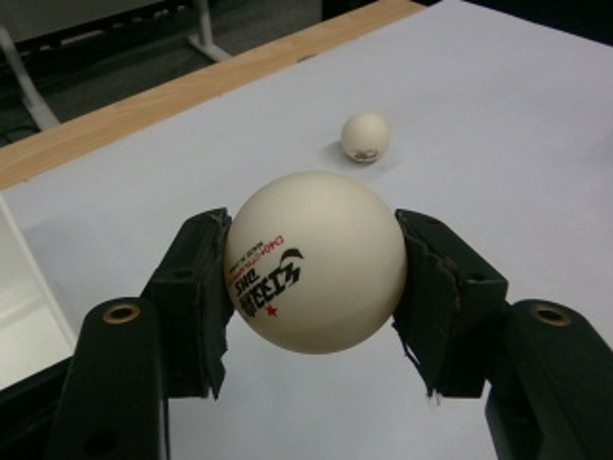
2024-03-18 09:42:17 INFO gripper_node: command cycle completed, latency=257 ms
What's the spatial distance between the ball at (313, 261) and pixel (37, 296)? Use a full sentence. Measured in 3D, the distance from the ball at (313, 261) to pixel (37, 296) is 25.7 cm.
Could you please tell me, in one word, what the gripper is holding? Ball
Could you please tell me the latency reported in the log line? 257 ms
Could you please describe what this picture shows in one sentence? A black two-fingered gripper holds a white ball with printed markings above a white-covered table, where another white ball rests further back.
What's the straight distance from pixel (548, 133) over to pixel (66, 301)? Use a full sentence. The distance of pixel (548, 133) from pixel (66, 301) is about 42.2 cm.
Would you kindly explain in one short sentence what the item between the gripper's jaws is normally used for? It is normally used for playing table tennis.
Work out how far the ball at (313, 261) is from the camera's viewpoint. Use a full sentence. Seen from the camera, the ball at (313, 261) lies at a depth of 6.9 cm.
